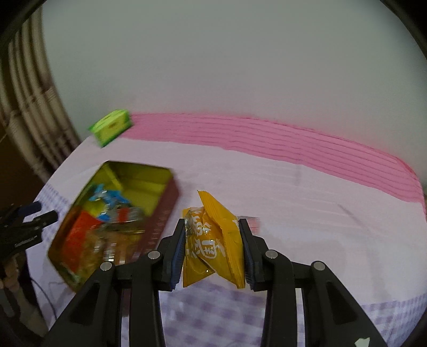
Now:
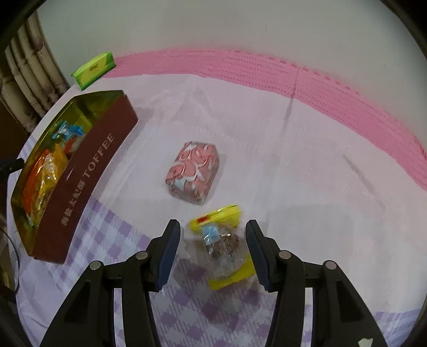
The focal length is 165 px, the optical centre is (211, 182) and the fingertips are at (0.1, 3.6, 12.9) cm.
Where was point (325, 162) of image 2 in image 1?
[325, 212]
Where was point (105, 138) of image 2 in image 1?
[162, 214]
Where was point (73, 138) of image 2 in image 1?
[121, 206]
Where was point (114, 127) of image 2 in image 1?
[167, 203]
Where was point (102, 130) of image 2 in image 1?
[161, 207]
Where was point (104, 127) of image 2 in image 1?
[162, 205]
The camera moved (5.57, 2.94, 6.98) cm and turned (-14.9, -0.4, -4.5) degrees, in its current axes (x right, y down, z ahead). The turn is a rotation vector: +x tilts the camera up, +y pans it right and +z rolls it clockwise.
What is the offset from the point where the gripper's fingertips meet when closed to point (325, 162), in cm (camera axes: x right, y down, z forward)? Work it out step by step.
In image 1: (325, 212)
Lens distortion: too large to triangulate
Estimated depth: about 15.2 cm
Right of the camera: about 12.7 cm
Down from the camera: about -2.2 cm
From the fingertips = (right, down, depth) - fingertips = (12.7, -2.2, 15.2) - (0.1, 3.6, 12.9) = (12.6, -5.8, 2.3) cm
Would the fingertips close on that exact spot? no
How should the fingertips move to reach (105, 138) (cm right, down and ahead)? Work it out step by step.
In image 1: (162, 214)
Lens distortion: too large to triangulate
Estimated depth: about 15.8 cm
Right of the camera: about -12.3 cm
Down from the camera: about -5.1 cm
From the fingertips = (right, down, depth) - fingertips = (-12.3, -5.1, 15.8) - (0.1, 3.6, 12.9) = (-12.4, -8.7, 2.9) cm
Would the fingertips close on that exact spot? no
